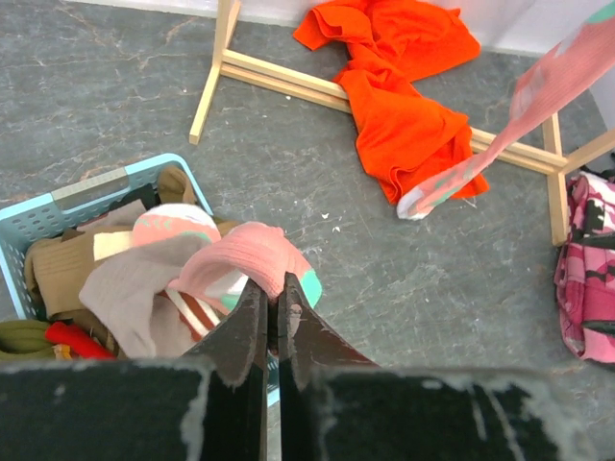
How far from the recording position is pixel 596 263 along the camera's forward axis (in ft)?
2.097

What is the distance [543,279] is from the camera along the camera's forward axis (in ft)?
2.165

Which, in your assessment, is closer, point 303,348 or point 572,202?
point 303,348

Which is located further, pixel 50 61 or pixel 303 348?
pixel 50 61

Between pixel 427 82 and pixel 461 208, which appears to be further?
pixel 427 82

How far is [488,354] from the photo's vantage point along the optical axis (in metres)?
0.586

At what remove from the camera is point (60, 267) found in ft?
1.290

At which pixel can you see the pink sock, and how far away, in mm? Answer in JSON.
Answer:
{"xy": [250, 255], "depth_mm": 136}

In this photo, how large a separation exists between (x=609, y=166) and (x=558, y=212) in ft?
0.648

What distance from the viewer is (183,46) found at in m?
0.630

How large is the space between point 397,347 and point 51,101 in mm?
569

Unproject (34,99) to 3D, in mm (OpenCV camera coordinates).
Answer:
(-368, -176, 532)

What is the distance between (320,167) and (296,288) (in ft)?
1.658

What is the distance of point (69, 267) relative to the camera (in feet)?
1.295

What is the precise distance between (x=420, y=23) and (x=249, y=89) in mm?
334

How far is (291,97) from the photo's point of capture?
0.651m

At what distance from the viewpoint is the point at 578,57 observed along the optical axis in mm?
379

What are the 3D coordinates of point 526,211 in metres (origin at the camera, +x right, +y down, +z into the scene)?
(0.355, -0.030, 0.699)
